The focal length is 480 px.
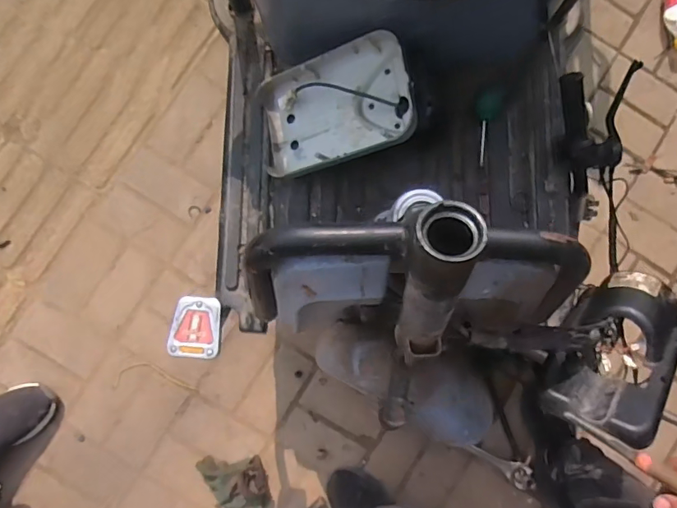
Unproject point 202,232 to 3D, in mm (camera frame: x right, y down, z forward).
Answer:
(-295, -48, 1084)

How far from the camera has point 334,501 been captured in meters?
1.02

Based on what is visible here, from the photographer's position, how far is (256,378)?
106.3cm

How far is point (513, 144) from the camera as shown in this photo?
773 millimetres

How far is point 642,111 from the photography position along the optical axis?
1068 mm

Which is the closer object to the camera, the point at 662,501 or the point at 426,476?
the point at 662,501

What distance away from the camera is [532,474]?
99.9 centimetres

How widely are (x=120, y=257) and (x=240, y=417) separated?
43.0cm

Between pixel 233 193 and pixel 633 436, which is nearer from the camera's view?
pixel 633 436

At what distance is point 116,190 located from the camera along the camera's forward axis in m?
1.09

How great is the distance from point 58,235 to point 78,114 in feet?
0.87

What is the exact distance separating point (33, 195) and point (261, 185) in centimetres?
62.5

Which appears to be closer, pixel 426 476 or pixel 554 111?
pixel 554 111

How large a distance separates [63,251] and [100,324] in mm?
177

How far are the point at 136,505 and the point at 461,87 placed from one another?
3.466 feet

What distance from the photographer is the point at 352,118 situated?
73.0 cm

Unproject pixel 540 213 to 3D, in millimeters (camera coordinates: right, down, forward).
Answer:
(330, -67, 759)

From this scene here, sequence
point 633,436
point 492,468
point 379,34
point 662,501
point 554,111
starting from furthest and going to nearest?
point 492,468 → point 554,111 → point 379,34 → point 633,436 → point 662,501

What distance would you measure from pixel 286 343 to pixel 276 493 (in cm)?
31.9

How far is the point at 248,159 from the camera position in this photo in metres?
0.79

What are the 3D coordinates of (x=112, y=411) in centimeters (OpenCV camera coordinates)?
(-47.5, 33.3, 106.0)

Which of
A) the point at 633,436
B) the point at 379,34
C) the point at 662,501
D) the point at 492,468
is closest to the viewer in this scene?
the point at 662,501

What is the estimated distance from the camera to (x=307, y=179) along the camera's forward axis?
764mm
